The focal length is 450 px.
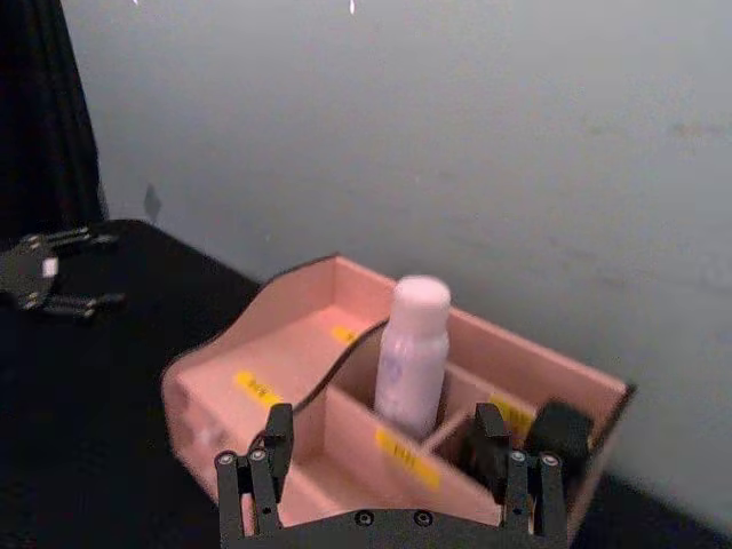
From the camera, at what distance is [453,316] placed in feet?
1.187

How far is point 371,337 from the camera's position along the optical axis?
337 millimetres

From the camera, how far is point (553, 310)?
0.398 meters

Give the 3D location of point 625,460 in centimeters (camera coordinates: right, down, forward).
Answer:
(23.3, 16.5, 39.7)

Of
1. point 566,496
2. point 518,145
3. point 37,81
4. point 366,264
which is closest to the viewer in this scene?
point 566,496

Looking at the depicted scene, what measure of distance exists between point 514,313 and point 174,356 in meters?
0.371

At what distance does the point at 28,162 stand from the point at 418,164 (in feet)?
2.687

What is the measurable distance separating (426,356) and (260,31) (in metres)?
0.449

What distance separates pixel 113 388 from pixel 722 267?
0.537 metres

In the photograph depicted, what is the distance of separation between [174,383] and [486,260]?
292mm

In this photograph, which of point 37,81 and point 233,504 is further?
point 37,81

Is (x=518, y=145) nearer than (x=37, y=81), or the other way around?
(x=518, y=145)

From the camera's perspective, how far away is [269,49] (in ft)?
1.728

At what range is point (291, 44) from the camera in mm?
501

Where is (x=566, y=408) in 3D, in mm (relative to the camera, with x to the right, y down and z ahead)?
(113, 75, 249)

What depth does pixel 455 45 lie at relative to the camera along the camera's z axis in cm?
38.1

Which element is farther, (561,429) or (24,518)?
(24,518)

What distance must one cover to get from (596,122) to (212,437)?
365mm

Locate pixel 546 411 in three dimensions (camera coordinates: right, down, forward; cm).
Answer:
(10.0, 7.5, 24.6)

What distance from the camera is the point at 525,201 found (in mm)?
384

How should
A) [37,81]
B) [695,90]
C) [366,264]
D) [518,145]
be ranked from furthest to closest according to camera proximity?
[37,81] → [366,264] → [518,145] → [695,90]

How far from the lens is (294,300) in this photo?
423mm

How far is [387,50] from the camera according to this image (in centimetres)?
42.6
